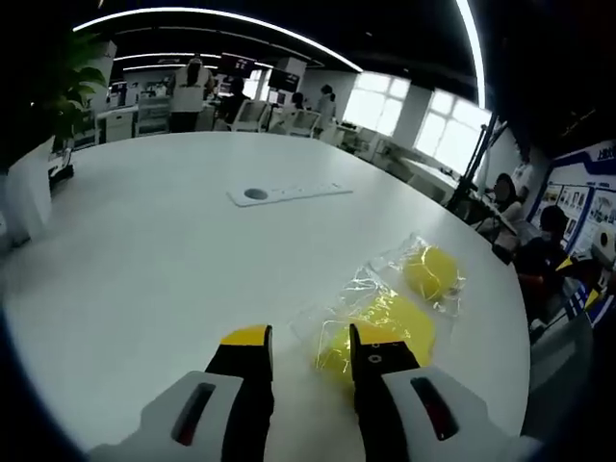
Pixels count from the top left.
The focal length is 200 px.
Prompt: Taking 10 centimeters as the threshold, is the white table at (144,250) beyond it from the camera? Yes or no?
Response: yes

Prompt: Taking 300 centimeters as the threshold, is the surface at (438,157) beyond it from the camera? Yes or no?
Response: yes

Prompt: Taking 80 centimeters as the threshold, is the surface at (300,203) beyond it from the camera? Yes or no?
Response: no

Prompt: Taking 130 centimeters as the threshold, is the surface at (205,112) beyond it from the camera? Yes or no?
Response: yes

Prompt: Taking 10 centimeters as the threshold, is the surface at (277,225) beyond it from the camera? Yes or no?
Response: yes

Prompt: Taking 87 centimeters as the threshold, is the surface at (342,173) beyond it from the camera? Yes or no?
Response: no

